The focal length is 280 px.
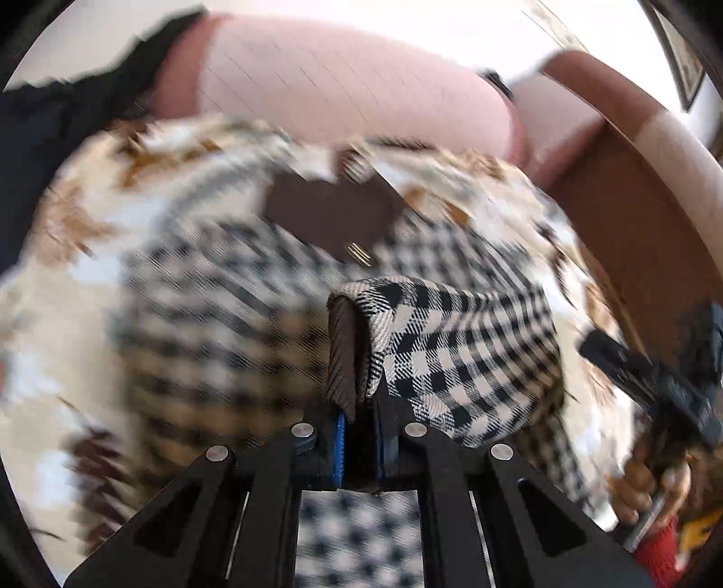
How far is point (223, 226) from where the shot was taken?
22.4 centimetres

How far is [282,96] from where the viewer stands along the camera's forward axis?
1.089ft

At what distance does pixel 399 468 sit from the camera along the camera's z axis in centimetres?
7.2

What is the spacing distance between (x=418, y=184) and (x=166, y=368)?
0.401 m

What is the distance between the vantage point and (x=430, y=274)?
0.949 ft

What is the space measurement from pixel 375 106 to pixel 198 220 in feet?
1.138

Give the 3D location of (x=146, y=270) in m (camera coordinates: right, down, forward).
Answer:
(-0.165, -0.026, 0.168)

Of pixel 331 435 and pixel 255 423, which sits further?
pixel 255 423

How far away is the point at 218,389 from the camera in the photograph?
15.0cm

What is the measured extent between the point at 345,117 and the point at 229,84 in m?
0.202

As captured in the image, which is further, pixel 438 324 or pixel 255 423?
pixel 438 324

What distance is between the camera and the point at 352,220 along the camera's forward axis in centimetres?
28.8

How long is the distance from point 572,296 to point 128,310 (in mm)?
619

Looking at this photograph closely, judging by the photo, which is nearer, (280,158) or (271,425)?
(271,425)

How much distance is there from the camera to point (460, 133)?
457mm

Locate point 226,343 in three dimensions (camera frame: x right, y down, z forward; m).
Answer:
(-0.090, 0.026, 0.172)

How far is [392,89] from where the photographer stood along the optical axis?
14.72 inches
